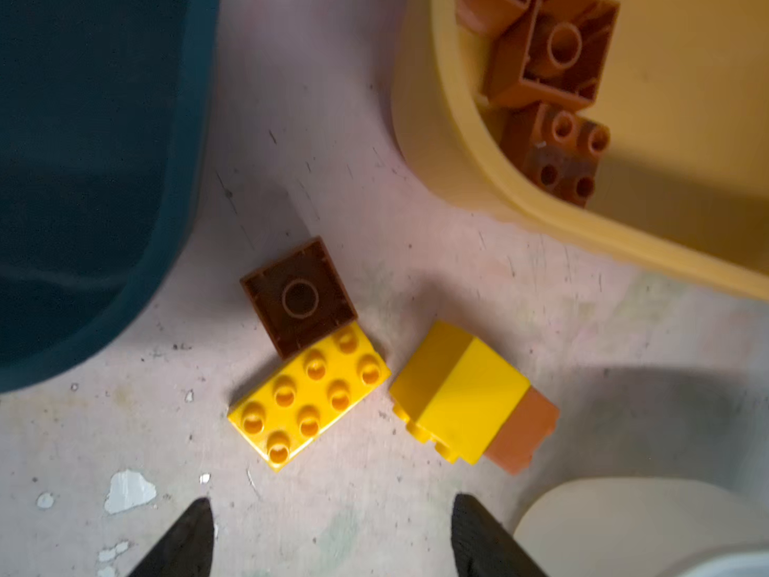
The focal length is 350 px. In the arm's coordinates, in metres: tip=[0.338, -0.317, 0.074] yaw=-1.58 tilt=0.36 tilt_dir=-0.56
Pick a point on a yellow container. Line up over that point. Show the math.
Yellow container: at (719, 202)
Going straight down, the gripper lands at: (306, 416)
Offset right in the image: about 0.204 m
Offset up in the image: about 0.082 m
Image right, in the arm's axes = (cos(yaw), sin(yaw)) = (cos(-1.58), sin(-1.58)) = (-0.009, -1.000)
Image up, in the arm's axes = (-sin(yaw), cos(yaw)) = (1.000, -0.009)
Move = offset right * image right + offset up * image up = 0.204 * (-0.009, -1.000) + 0.082 * (1.000, -0.009) = (0.080, -0.205) m
Goal = tip + move = (0.338, -0.317) + (0.080, -0.205) = (0.418, -0.522) m
Distance to move = sqrt(0.080^2 + (-0.205)^2) = 0.220 m
Lined up before the move (within 0.02 m)? 0.220 >= 0.02, so no
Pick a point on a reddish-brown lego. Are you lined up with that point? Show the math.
Reddish-brown lego: at (301, 302)
Going straight down, the gripper lands at: (306, 416)
Offset right in the image: about -0.001 m
Offset up in the image: about 0.044 m
Image right, in the arm's axes = (cos(yaw), sin(yaw)) = (cos(-1.58), sin(-1.58)) = (-0.009, -1.000)
Image up, in the arm's axes = (-sin(yaw), cos(yaw)) = (1.000, -0.009)
Move = offset right * image right + offset up * image up = -0.001 * (-0.009, -1.000) + 0.044 * (1.000, -0.009) = (0.044, 0.001) m
Goal = tip + move = (0.338, -0.317) + (0.044, 0.001) = (0.382, -0.316) m
Distance to move = sqrt(0.044^2 + 0.001^2) = 0.044 m
Lined up (within 0.02 m)? 0.044 >= 0.02, so no
